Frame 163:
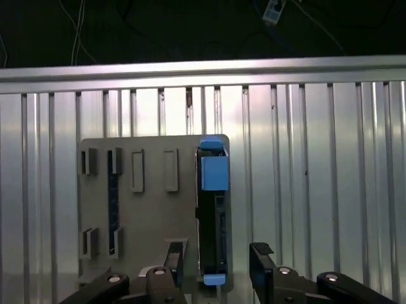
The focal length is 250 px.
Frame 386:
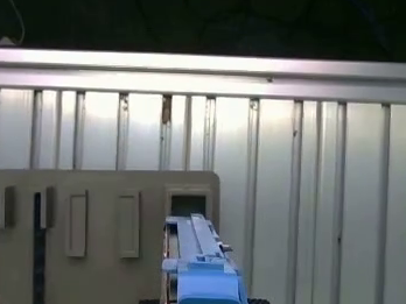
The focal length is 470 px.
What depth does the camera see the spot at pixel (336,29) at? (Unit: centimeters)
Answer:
127.5 centimetres
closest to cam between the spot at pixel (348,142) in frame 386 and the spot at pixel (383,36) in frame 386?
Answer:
the spot at pixel (348,142) in frame 386
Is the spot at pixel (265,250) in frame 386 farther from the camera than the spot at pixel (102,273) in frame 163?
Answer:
yes
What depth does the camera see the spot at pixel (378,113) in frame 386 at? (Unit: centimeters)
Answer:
43.3 centimetres
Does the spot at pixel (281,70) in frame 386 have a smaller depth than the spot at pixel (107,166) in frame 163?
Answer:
no
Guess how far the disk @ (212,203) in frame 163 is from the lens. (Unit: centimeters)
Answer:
19.7 centimetres
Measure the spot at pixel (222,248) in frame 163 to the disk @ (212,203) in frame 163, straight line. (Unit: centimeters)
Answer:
3.7 centimetres
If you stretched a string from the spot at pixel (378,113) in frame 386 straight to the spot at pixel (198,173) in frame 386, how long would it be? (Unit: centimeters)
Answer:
17.3 centimetres
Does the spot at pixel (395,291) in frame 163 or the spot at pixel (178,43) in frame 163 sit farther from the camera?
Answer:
the spot at pixel (178,43) in frame 163
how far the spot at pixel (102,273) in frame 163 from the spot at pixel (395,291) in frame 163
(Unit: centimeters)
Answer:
40.1 centimetres
